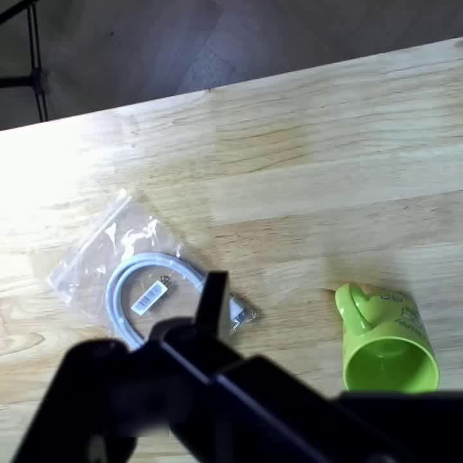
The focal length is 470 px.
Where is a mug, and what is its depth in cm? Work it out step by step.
Position in the image: (387, 332)
Opposite edges: (342, 341), (426, 333)
Size in the image = sqrt((426 - 342)**2 + (341 - 333)**2) = 84 px
Actual size ~ 7.8 cm
Depth = focal length * actual size / size in the image = 470 * 7.8 / 84 = 43.6 cm
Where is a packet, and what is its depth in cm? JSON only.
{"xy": [133, 271], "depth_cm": 52.4}
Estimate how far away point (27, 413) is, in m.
0.63
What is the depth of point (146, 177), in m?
0.50
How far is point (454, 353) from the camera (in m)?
0.52
